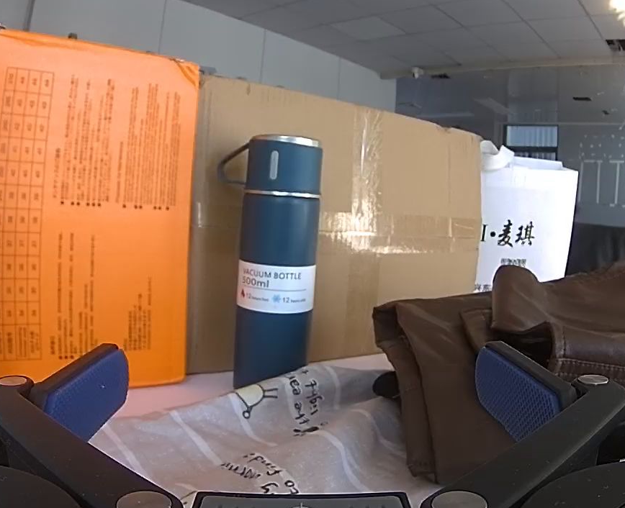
Operator: Give the pixel coordinates of a brown cardboard box.
Robot: (396, 226)
Operator: Where in the image can you see a dark blue vacuum bottle?
Robot: (277, 262)
Operator: Pick the farther one: the printed sheet @ (273, 413) or the spot at pixel (333, 116). Tell me briefly.
Robot: Looks like the spot at pixel (333, 116).
Operator: how far away is the white bag from the camera in this shot
Answer in inches. Tell me briefly.
Robot: The camera is 31 inches from the white bag.
Operator: State how much farther from the camera the spot at pixel (93, 15) is than the spot at pixel (190, 427). Answer in inches. Tell me briefly.
Robot: Close to 130 inches.
